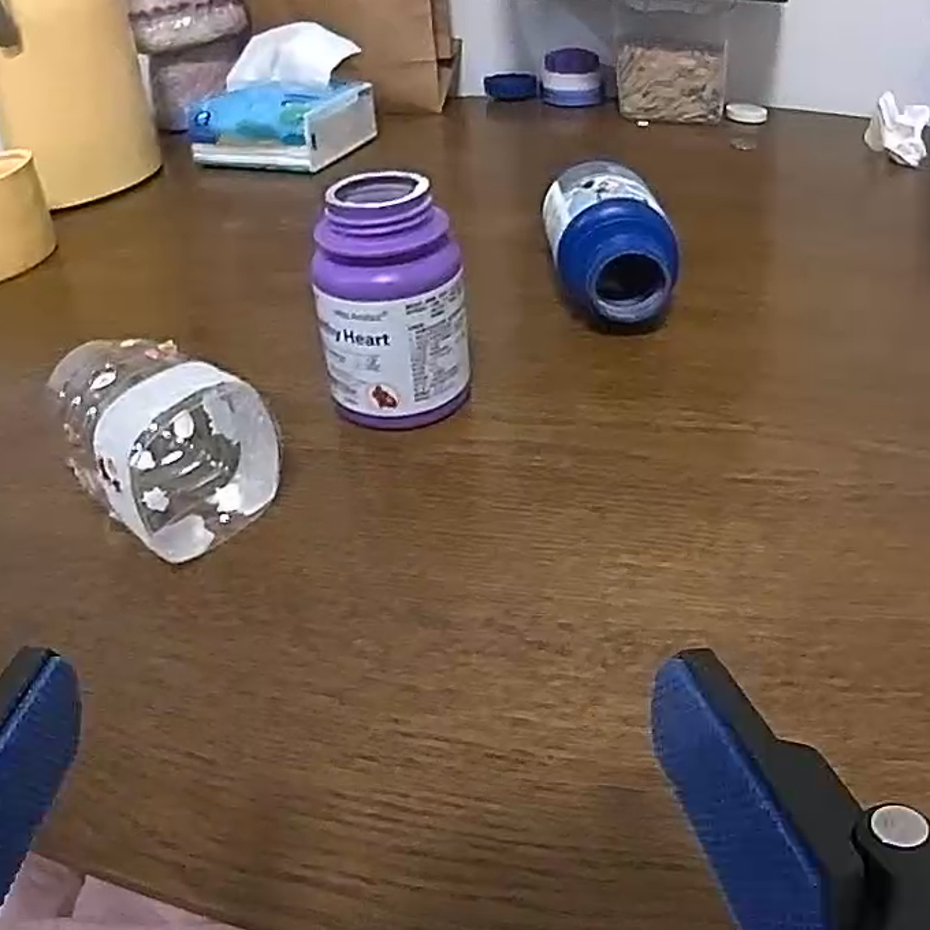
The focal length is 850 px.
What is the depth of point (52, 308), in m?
0.515
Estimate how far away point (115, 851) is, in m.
0.214
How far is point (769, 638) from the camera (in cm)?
24.6
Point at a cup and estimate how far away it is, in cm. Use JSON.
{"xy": [167, 462], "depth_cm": 28.7}
